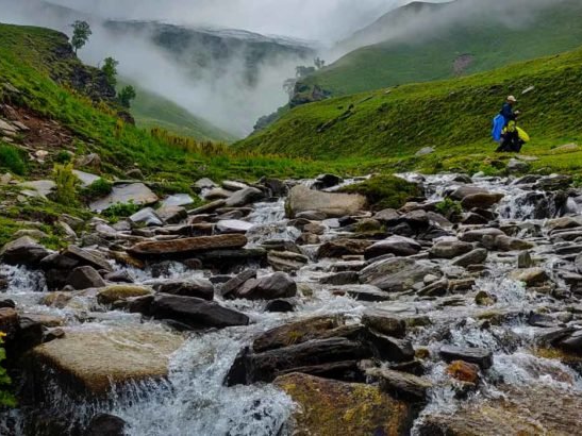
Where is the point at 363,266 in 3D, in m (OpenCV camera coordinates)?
(1.48, 0.99, 10.96)

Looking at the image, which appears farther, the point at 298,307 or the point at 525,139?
the point at 525,139

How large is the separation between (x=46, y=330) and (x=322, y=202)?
1171cm

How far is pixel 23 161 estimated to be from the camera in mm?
17186

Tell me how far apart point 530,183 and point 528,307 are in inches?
433

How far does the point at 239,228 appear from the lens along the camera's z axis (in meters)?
14.9

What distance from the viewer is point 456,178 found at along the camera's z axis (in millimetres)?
20358

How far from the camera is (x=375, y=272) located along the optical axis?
33.5 feet

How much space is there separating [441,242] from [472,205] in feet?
16.8

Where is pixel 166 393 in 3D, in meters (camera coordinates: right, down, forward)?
(-1.34, 1.90, 5.88)

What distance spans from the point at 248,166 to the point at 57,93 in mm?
9432

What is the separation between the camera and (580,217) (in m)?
13.0

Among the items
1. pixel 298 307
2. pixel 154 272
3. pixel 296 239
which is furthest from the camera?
pixel 296 239

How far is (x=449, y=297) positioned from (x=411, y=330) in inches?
68.3

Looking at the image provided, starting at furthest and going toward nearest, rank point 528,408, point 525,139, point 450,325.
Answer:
point 525,139 > point 450,325 > point 528,408

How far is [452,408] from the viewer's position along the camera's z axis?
5.52 metres

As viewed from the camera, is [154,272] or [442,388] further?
[154,272]

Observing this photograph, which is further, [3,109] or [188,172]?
[188,172]

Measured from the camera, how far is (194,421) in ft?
18.4

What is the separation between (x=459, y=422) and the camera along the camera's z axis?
17.2 ft

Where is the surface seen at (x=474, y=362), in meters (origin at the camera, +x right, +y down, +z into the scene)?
(2.12, 1.67, 6.21)

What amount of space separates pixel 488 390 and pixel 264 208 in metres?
12.6

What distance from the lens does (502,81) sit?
56966 millimetres
